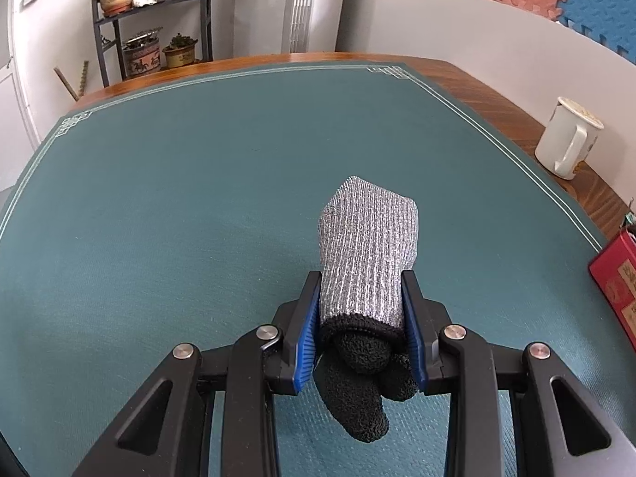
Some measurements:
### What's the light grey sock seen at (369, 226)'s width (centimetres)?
3.9 centimetres

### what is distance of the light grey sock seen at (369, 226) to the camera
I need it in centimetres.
12.4 centimetres

